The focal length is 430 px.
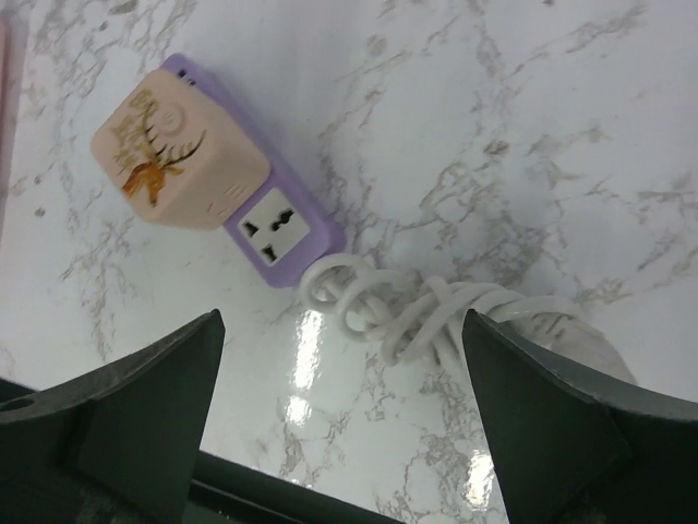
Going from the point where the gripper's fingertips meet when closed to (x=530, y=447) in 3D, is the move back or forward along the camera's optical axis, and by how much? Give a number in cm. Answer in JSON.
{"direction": "back", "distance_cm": 5.4}

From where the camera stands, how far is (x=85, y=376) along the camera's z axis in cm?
9.2

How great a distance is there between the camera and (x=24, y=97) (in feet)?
1.10

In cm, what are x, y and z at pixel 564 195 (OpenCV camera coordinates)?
(11.8, -3.6, 23.0)

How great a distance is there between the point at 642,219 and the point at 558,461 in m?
0.19

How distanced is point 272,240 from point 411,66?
0.13 meters

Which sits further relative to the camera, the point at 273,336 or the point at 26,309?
the point at 26,309

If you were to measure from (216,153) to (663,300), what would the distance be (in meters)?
0.23

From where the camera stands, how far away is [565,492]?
0.08 meters

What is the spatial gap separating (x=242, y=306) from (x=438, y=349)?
139 mm

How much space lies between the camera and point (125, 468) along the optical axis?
8.4cm

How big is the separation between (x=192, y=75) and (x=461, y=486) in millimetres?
292

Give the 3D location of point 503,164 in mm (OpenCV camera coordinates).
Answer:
(88, -55, 238)

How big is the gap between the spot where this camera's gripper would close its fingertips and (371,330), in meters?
0.09

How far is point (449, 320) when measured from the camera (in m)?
0.20

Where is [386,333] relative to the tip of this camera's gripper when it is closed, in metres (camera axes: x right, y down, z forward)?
(0.022, 0.015, 0.069)

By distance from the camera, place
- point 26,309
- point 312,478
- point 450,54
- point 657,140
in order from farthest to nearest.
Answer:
1. point 26,309
2. point 312,478
3. point 450,54
4. point 657,140

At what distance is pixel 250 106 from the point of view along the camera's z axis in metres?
0.28

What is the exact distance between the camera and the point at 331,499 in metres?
0.27

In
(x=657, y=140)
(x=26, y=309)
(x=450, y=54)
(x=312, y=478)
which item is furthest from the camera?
(x=26, y=309)

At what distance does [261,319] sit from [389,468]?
12.3 centimetres

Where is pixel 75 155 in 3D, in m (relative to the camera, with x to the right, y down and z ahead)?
(-0.206, -0.082, 0.321)

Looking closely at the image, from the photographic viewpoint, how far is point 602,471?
68 mm

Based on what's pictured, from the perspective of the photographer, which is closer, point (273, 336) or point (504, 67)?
point (504, 67)

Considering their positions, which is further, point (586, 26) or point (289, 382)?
point (289, 382)

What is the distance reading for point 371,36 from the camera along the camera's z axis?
0.26 metres

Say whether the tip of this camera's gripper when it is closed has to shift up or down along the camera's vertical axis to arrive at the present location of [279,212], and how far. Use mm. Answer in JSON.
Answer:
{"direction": "up", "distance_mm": 50}
